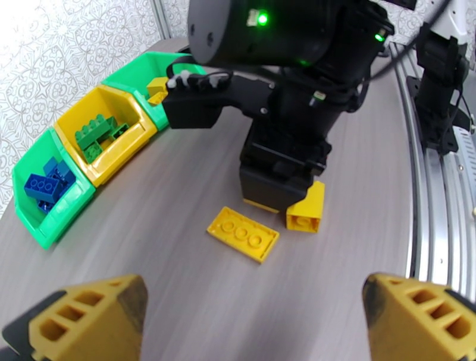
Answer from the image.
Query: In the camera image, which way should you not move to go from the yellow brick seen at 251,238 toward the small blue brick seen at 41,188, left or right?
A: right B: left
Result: A
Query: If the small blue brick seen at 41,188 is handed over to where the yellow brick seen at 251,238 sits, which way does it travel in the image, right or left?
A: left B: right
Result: B
